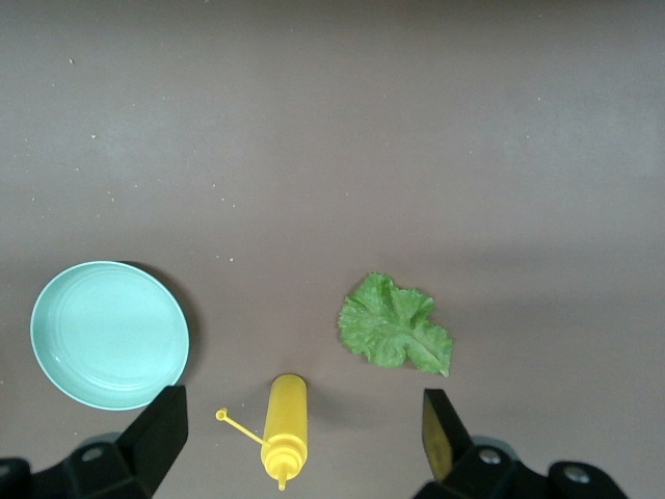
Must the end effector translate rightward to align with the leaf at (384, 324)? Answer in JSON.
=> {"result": true}
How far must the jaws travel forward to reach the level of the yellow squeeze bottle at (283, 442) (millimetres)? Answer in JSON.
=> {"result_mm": 225}
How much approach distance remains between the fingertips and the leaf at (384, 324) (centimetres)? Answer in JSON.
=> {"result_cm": 35.2}
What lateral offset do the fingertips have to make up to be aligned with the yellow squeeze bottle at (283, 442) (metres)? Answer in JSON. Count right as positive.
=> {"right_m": -0.040}
